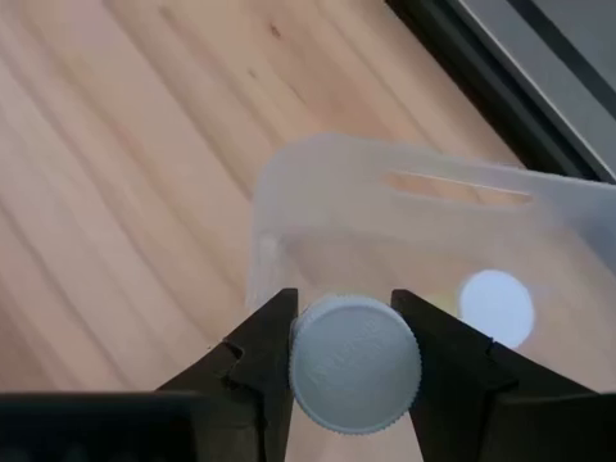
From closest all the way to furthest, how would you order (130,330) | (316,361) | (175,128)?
(316,361), (130,330), (175,128)

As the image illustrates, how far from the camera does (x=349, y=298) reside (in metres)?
0.085

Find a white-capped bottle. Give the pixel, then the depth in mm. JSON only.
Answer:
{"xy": [353, 362], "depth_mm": 83}

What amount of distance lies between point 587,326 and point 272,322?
198 millimetres

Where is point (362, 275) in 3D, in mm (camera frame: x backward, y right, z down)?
(-203, 27, 22)

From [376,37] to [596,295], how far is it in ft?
0.600

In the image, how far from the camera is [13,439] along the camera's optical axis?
3.5 cm

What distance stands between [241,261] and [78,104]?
115mm

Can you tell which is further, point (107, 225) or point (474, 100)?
point (474, 100)

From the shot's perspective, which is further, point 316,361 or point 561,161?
point 561,161

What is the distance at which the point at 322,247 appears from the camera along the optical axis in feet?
0.671

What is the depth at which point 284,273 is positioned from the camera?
200 mm

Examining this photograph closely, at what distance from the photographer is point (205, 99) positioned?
0.708ft

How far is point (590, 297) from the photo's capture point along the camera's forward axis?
213mm

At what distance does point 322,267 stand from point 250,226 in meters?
0.040

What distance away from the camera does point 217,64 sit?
0.724 ft

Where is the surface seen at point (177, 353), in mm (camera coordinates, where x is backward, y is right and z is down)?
(-187, -59, 55)

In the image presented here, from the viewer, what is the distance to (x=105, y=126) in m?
0.207
